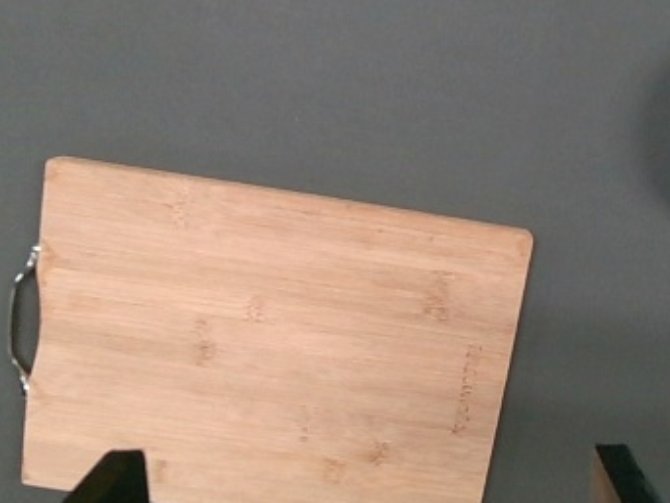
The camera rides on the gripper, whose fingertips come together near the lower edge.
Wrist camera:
(1) Is the closest approach of the TCP's axis to the wooden cutting board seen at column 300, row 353 within 4 centimetres? Reply YES or NO.
Solution: NO
(2) What distance is the wooden cutting board from the camera at?
Solution: 53.0 centimetres
